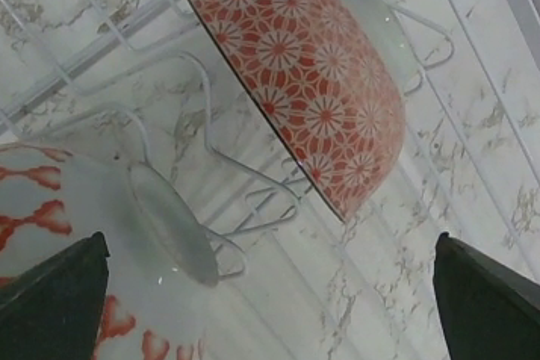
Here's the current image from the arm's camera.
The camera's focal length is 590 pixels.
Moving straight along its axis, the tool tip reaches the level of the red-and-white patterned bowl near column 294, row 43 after 0.072 metres.
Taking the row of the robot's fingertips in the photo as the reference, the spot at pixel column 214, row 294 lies below it.
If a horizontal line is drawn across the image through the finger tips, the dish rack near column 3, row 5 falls above it.
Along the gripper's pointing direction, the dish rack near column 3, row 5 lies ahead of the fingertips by 0.137 metres.
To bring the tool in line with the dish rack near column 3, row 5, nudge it left.
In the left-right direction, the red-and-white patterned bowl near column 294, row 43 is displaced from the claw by 0.008 metres to the right.
